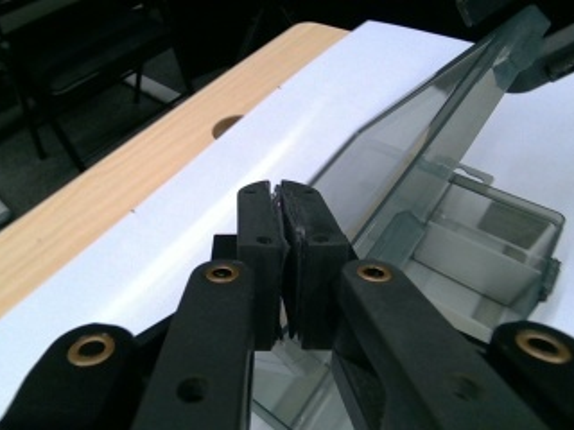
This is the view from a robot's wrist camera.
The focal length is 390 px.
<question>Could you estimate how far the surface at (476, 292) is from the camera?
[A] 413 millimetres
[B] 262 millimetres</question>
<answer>[B] 262 millimetres</answer>
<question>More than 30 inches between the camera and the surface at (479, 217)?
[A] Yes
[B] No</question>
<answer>[B] No</answer>
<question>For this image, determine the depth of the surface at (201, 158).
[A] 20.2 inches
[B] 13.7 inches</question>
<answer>[B] 13.7 inches</answer>
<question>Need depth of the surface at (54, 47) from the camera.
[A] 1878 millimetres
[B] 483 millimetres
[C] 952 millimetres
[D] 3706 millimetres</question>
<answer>[C] 952 millimetres</answer>
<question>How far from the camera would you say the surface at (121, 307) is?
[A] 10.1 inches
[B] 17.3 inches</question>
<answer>[A] 10.1 inches</answer>
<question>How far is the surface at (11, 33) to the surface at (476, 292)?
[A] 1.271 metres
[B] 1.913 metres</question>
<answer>[A] 1.271 metres</answer>
